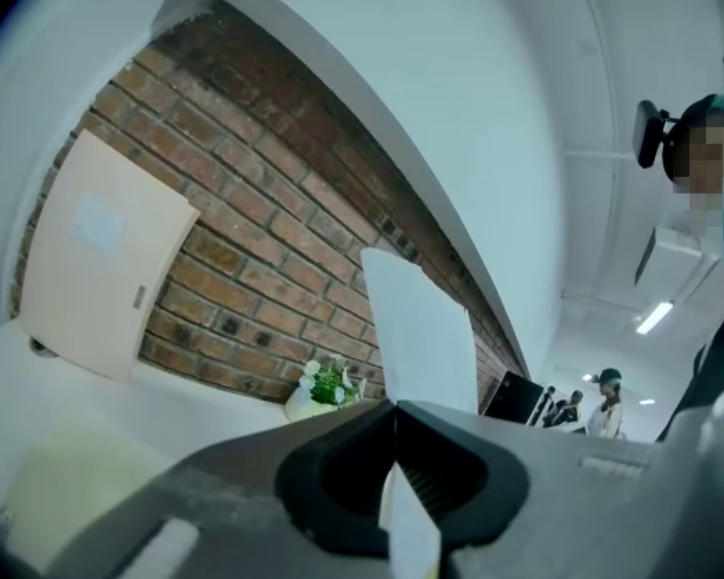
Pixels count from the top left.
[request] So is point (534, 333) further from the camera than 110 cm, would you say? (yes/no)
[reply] Yes
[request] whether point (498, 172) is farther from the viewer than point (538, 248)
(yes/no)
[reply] No
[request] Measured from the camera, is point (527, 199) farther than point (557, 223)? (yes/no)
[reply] No
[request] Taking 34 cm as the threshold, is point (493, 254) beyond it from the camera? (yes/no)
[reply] Yes
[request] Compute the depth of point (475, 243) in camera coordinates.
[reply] 57.4 cm
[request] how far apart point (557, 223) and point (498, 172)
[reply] 129.1 cm
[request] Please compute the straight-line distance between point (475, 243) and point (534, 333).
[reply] 161.3 cm
